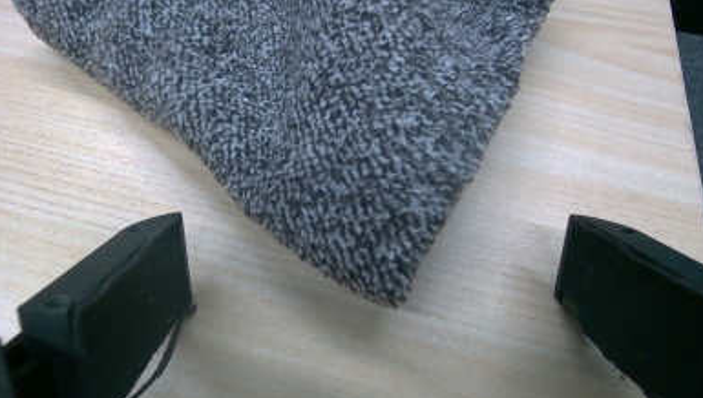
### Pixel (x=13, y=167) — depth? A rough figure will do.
The camera is 11 cm from pixel (x=13, y=167).

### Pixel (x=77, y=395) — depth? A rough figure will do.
The camera is 5 cm from pixel (x=77, y=395).

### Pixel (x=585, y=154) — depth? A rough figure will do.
The camera is 12 cm from pixel (x=585, y=154).

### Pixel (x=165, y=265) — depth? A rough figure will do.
The camera is 7 cm from pixel (x=165, y=265).

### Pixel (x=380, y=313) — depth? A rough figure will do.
The camera is 10 cm from pixel (x=380, y=313).

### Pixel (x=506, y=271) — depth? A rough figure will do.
The camera is 10 cm from pixel (x=506, y=271).

